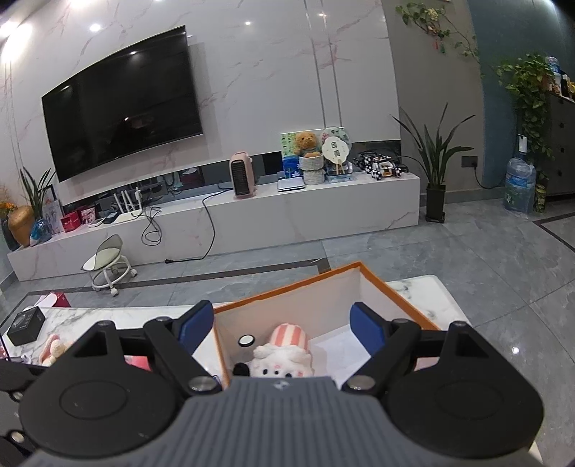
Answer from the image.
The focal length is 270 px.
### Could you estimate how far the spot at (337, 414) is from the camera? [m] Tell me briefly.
The depth is 0.05m.

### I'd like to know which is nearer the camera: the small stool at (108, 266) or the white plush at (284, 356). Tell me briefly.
That would be the white plush.

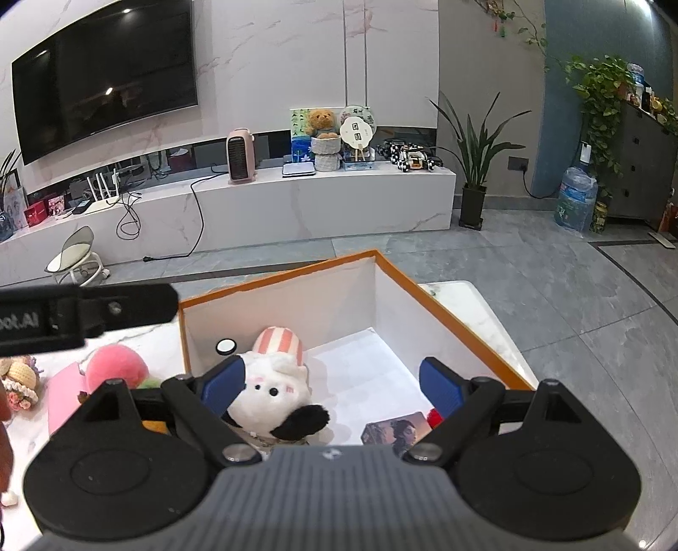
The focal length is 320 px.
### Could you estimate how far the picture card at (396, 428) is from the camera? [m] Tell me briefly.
The depth is 0.25m.

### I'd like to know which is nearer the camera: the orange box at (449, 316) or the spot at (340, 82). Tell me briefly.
That would be the orange box at (449, 316).

